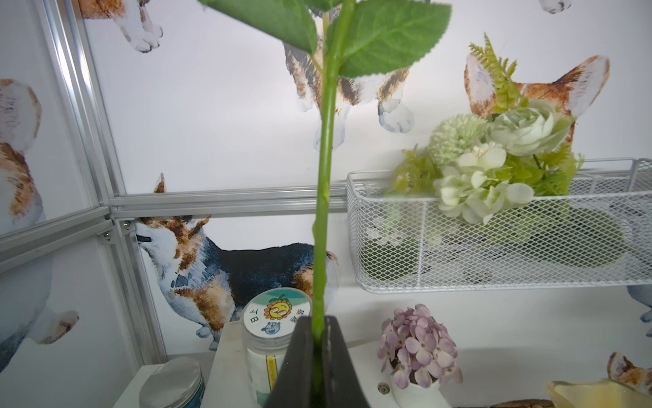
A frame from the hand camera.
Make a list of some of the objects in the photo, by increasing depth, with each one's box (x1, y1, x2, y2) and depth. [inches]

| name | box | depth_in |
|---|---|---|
| white jar | [240, 288, 312, 406] | 9.7 |
| purple flower in pot | [378, 304, 463, 389] | 10.5 |

